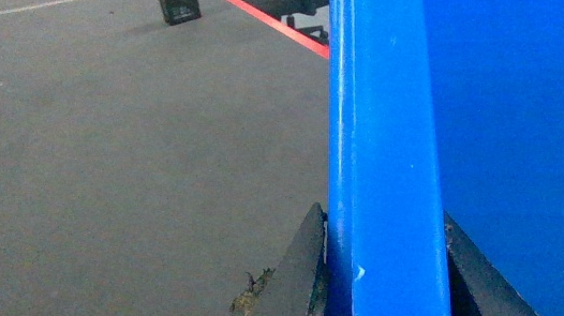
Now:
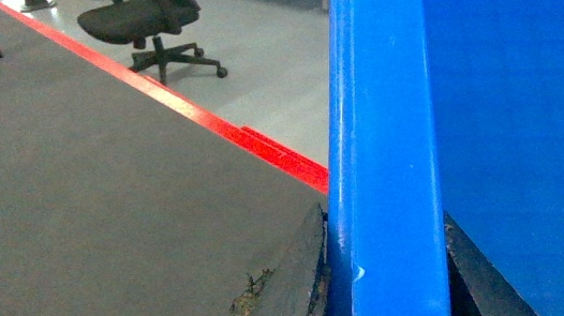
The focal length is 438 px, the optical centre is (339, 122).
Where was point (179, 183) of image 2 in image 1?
hidden
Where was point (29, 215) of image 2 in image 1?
[252, 154]
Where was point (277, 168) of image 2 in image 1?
hidden
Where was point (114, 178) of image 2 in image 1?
[320, 133]
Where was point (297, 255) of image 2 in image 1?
on the gripper
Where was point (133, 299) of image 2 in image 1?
hidden
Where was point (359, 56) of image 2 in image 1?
moved
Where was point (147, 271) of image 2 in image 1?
hidden
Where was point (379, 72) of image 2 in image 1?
moved
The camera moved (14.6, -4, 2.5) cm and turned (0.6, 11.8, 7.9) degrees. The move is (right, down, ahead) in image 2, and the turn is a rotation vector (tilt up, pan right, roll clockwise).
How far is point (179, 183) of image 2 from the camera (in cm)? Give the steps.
Same point in image 1: hidden, so can't triangulate
Depth by eye ≈ 54.9 cm
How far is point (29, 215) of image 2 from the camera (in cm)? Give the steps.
Same point in image 1: (252, 154)
Lens distortion: small
Corrected for the turn = (252, 154) rotated by (-0.6, -11.8, -7.9) degrees = (159, 180)
Disparity in x = 159 - 29 = 130 px
Pixels from centre = 159 - 339 = -180 px
Depth = (focal length · move right - pixels from centre · move ahead) / disparity = (438 · 14.6 - (-180) · 2.5) / 130 = (6394.8 - (-450)) / 130 = 6844.8 / 130 = 52.7 cm
